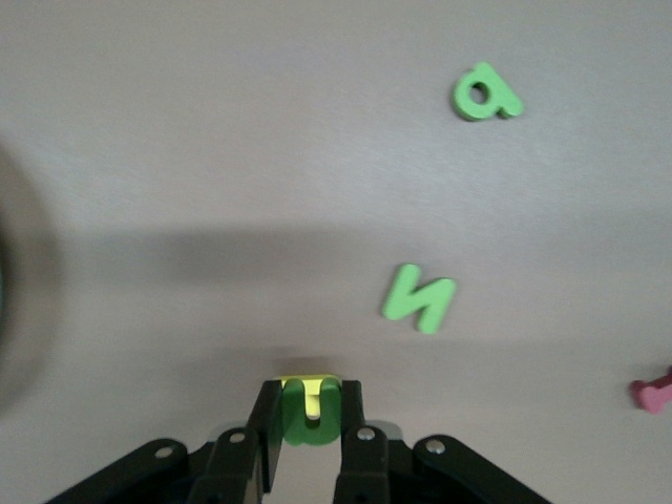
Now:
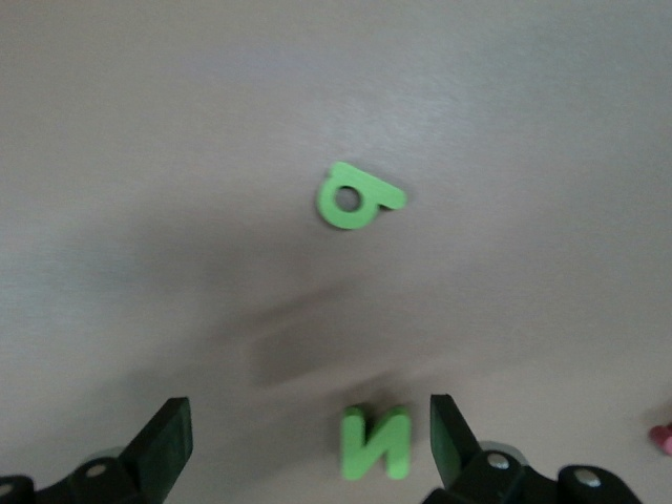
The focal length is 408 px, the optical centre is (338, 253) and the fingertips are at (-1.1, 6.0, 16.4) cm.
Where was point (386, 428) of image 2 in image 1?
[435, 286]
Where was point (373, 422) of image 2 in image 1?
[424, 279]
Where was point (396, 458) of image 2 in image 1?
[431, 315]
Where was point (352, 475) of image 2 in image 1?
[392, 314]
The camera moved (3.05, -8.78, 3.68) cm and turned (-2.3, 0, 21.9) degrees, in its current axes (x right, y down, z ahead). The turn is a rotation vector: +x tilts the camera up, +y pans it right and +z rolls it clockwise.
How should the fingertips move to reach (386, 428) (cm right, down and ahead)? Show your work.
In image 1: (435, 286)
Lens distortion: small
With the camera's turn undone = (435, 286) rotated by (2.3, 0, -21.9) degrees = (437, 231)
Parallax in y = 231 − 428 = -197 px
Pixels from centre = 231 − 253 = -22 px
Depth = (focal length × move down − pixels from centre × move ahead) ÷ parallax = (408 × (-8.78) − (-22) × 3.68) ÷ (-197) = (-3582.24 − (-80.96)) ÷ (-197) = -3501.28 ÷ (-197) = 17.8 cm
Right of the camera = (x − centre x) × depth ÷ focal length = (386 − 338) × 17.8 ÷ 408 = 2.1 cm
Down from the camera = (y − centre y) × depth ÷ focal length = (428 − 253) × 17.8 ÷ 408 = 7.6 cm
Offset = (right, down, depth) − fingertips = (2.1, 7.6, 17.8) − (-1.1, 6.0, 16.4) = (3.2, 1.6, 1.4) cm
Between the fingers? no
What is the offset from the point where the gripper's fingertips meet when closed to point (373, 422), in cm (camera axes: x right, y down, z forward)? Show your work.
In image 1: (424, 279)
Lens distortion: small
With the camera's turn undone = (424, 279) rotated by (2.3, 0, -21.9) degrees = (424, 229)
Parallax in y = 229 − 422 = -193 px
Pixels from centre = 229 − 253 = -24 px
Depth = (focal length × move down − pixels from centre × move ahead) ÷ parallax = (408 × (-8.78) − (-24) × 3.68) ÷ (-193) = (-3582.24 − (-88.32)) ÷ (-193) = -3493.92 ÷ (-193) = 18.1 cm
Right of the camera = (x − centre x) × depth ÷ focal length = (373 − 338) × 18.1 ÷ 408 = 1.6 cm
Down from the camera = (y − centre y) × depth ÷ focal length = (422 − 253) × 18.1 ÷ 408 = 7.5 cm
Offset = (right, down, depth) − fingertips = (1.6, 7.5, 18.1) − (-1.1, 6.0, 16.4) = (2.7, 1.5, 1.7) cm
Between the fingers? no
